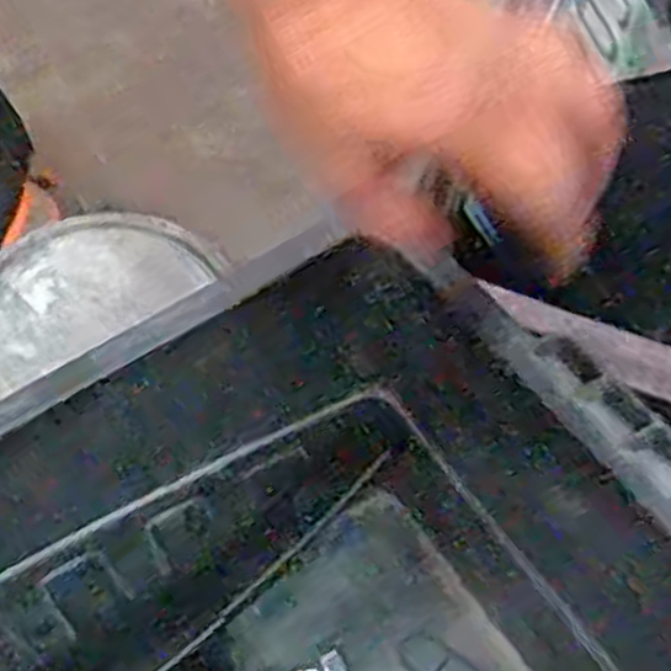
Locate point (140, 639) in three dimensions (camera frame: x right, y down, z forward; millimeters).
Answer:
(-112, 174, 531)

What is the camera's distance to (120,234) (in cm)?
55.7

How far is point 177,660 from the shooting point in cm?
53.8

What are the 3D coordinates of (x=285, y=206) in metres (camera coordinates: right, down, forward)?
(-0.062, -0.159, 1.149)

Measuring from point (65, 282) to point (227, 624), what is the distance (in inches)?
8.83

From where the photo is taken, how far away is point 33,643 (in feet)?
1.68

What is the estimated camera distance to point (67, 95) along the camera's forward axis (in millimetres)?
1174

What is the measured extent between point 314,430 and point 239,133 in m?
0.69

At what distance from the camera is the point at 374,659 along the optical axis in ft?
1.84

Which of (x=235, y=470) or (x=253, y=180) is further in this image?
(x=253, y=180)

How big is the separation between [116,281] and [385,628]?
0.26m

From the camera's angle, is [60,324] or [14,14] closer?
[60,324]

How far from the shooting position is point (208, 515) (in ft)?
1.79

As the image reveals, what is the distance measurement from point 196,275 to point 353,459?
0.14 meters

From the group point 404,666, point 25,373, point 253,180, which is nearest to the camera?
point 25,373

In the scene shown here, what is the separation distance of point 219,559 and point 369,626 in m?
0.10

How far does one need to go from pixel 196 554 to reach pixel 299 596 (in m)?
0.07

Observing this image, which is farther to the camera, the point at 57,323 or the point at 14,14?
the point at 14,14

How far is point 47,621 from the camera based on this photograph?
20.37 inches

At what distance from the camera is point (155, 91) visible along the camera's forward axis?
1.16 meters

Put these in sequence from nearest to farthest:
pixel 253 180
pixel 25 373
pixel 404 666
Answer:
pixel 25 373
pixel 404 666
pixel 253 180

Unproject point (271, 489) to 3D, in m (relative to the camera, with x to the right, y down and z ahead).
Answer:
(-0.038, 0.090, 0.549)

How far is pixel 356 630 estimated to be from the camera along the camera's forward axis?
56.8 cm
